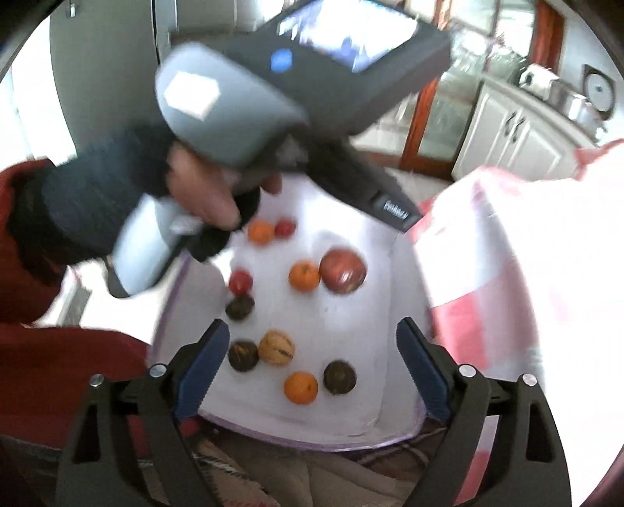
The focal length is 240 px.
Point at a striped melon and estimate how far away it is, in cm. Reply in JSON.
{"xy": [276, 347], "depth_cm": 28.7}
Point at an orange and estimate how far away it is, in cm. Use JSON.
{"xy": [300, 387], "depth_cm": 26.0}
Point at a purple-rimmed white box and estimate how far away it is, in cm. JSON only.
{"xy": [390, 241], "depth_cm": 36.9}
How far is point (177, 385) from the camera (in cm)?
6.1
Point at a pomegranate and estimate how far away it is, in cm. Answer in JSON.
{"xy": [343, 271], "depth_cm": 32.1}
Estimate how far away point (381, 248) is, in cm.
40.5
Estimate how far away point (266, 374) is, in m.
0.279
